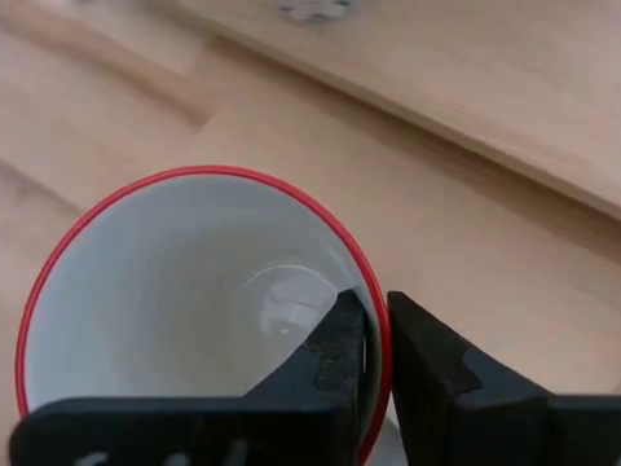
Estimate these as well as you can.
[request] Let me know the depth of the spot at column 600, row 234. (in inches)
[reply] 7.4 inches
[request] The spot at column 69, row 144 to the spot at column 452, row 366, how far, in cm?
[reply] 25.8 centimeters
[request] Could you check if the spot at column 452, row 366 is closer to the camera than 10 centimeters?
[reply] yep
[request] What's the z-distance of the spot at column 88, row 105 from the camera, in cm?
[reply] 25.3 centimeters
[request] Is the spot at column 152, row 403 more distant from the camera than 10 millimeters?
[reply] yep
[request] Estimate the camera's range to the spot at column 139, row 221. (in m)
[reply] 0.116 meters
